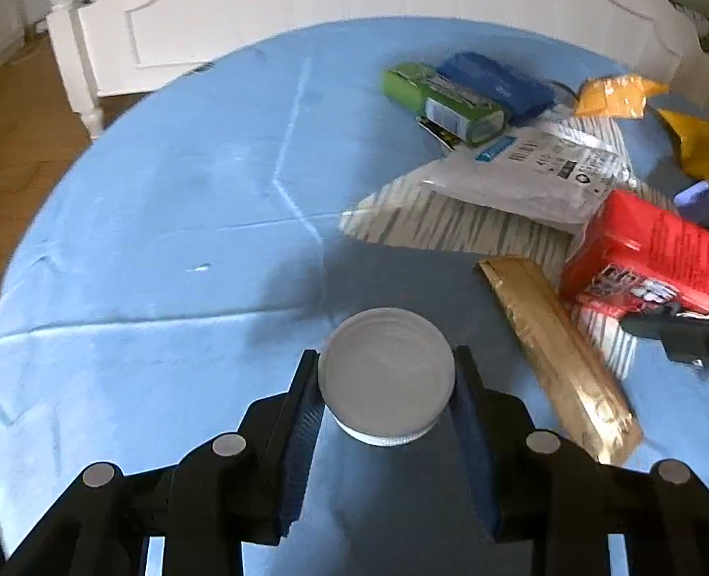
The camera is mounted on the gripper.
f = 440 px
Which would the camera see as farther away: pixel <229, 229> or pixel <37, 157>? Pixel <37, 157> is further.
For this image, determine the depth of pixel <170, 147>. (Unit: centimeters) About 21.7 centimetres.
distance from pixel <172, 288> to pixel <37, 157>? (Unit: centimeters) Around 134.8 centimetres, point to point.
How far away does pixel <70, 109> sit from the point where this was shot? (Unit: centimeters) 122.3 centimetres or so.
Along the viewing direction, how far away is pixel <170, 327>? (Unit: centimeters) Approximately 15.7 centimetres.
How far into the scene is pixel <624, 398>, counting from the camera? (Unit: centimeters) Maybe 15.1 centimetres.
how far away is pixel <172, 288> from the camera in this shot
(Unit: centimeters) Maybe 16.7 centimetres.
